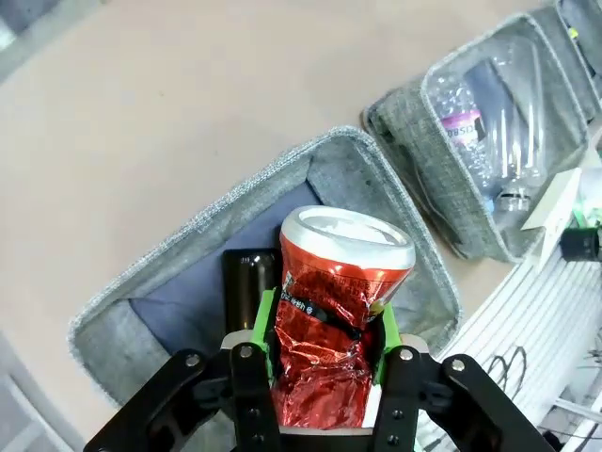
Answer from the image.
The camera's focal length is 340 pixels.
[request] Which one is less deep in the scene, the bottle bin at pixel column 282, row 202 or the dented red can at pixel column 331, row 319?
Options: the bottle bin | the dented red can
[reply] the dented red can
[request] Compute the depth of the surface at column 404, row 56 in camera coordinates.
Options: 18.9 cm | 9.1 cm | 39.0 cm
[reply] 39.0 cm
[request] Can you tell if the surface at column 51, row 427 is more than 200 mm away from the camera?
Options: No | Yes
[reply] Yes
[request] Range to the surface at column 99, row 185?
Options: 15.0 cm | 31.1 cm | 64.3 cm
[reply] 31.1 cm
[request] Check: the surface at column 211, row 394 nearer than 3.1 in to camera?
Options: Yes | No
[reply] No
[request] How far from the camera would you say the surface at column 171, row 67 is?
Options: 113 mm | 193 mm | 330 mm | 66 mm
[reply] 330 mm
